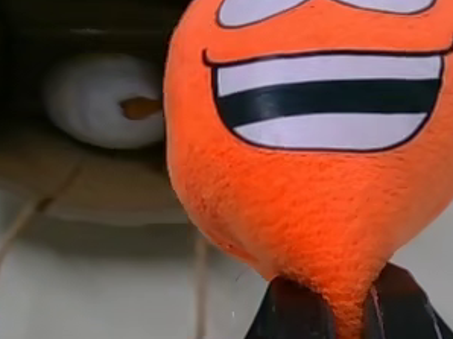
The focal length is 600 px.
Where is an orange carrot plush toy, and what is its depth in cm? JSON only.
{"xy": [333, 69], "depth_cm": 10.1}
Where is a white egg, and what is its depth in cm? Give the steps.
Location: (104, 99)
Edges: (103, 55), (103, 146)
Apparent size = 146 - 55 = 91 px
True size ≈ 4.6 cm
Distance from the camera = focal length * true size / apparent size = 600 * 4.6 / 91 = 30.3 cm
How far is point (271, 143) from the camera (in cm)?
9.8
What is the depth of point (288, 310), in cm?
7.9
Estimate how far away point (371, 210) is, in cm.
9.3
